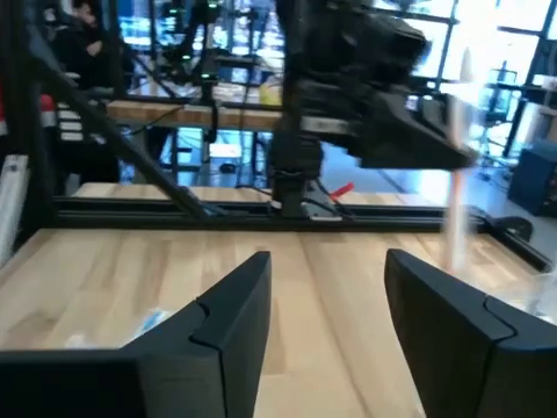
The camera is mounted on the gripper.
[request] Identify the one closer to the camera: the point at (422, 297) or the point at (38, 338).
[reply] point at (422, 297)
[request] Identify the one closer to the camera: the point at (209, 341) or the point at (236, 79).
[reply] point at (209, 341)
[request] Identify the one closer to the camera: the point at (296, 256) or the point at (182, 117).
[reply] point at (296, 256)
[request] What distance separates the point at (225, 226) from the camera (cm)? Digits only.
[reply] 57.9
